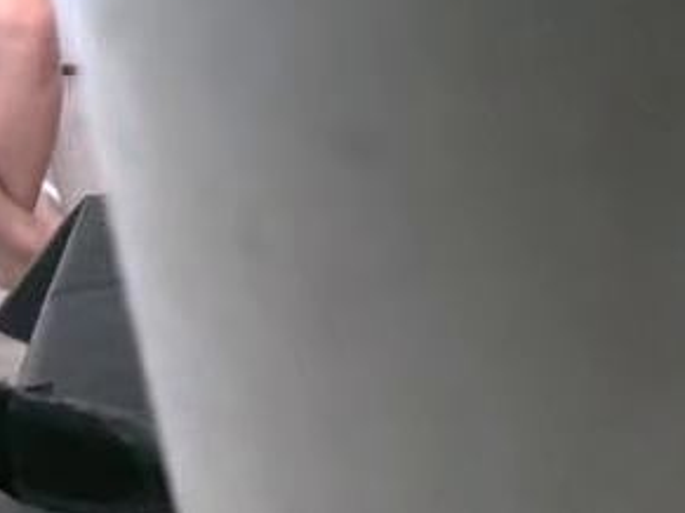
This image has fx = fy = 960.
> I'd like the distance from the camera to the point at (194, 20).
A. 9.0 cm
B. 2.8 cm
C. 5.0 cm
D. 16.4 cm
C. 5.0 cm
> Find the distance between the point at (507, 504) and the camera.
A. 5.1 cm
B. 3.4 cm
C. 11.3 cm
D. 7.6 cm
A. 5.1 cm
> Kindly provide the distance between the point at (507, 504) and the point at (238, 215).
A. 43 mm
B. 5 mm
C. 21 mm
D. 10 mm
C. 21 mm
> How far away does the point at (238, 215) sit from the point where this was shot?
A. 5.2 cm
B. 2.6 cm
A. 5.2 cm
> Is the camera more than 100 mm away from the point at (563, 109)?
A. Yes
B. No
B. No
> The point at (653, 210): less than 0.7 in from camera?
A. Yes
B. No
B. No
